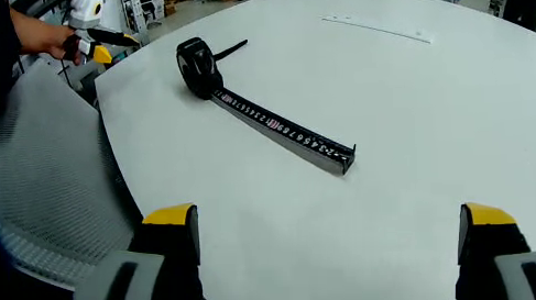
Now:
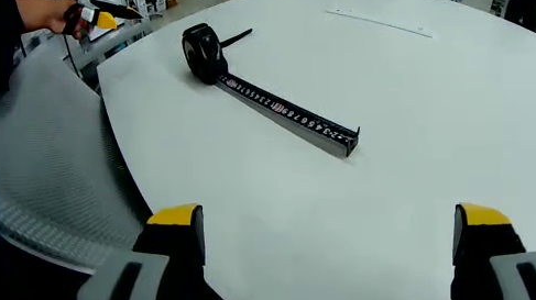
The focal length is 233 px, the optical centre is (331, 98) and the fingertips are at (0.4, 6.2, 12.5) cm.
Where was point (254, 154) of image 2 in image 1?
[250, 172]
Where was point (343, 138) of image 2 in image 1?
[339, 155]
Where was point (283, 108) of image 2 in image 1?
[278, 124]
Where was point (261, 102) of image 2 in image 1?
[256, 118]
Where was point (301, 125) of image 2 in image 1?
[296, 143]
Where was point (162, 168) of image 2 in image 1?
[160, 185]
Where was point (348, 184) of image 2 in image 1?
[345, 200]
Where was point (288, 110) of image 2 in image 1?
[284, 126]
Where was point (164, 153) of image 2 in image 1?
[162, 170]
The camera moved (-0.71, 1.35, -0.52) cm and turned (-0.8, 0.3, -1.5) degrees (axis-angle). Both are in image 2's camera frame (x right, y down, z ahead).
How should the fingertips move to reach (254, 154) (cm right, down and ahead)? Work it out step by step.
Match in image 1: (250, 172)
Lens distortion: too large to triangulate
Estimated depth ≈ 22.8 cm
Right of the camera ≈ -7.9 cm
Down from the camera ≈ 5.8 cm
Offset = (right, down, depth) - fingertips = (-7.9, 5.8, 22.8) - (0.4, 6.2, 12.5) = (-8.3, -0.4, 10.3) cm
Would closing now pinch that exact spot? no
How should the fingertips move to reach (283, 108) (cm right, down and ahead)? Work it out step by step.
Match in image 1: (278, 124)
Lens distortion: too large to triangulate
Estimated depth ≈ 27.3 cm
Right of the camera = (x - centre x) · depth / focal length = (283 - 331) · 27.3 / 233 = -5.6 cm
Down from the camera = (y - centre y) · depth / focal length = (108 - 98) · 27.3 / 233 = 1.2 cm
Offset = (right, down, depth) - fingertips = (-5.6, 1.2, 27.3) - (0.4, 6.2, 12.5) = (-6.0, -5.0, 14.8) cm
Would closing now pinch that exact spot? no
